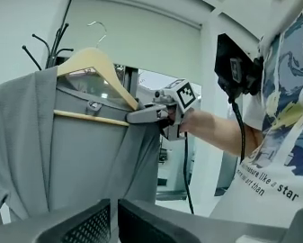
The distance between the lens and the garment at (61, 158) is 23.8 cm.
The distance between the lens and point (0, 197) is 13.7 cm.
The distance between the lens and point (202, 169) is 134.5 cm.
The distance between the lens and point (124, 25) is 121.3 cm.
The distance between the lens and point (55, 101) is 23.9 cm.
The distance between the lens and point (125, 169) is 32.0 cm.
